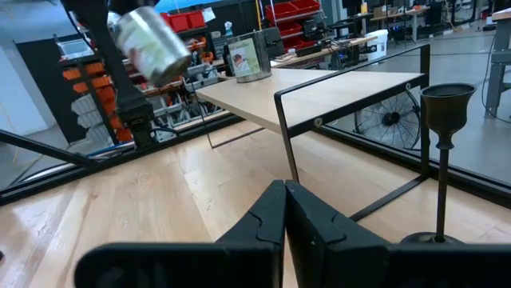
Toward the can seen at (x=155, y=49): must the black candle stick holder seen at (x=445, y=97) shift left or right in the frame?
Answer: left
Up or down in the image: which way must the black candle stick holder seen at (x=445, y=97) move to reach the can seen at (x=155, y=49)?
Answer: up
Would the gripper fingertips overshoot the can seen at (x=155, y=49) given a forward move of 50 centimetres? True or false?
Answer: true
Imagine the robot picked up the black candle stick holder seen at (x=445, y=97) and placed it at the can seen at (x=155, y=49). Would it have moved the object closer to the camera or farther from the camera?
Answer: farther
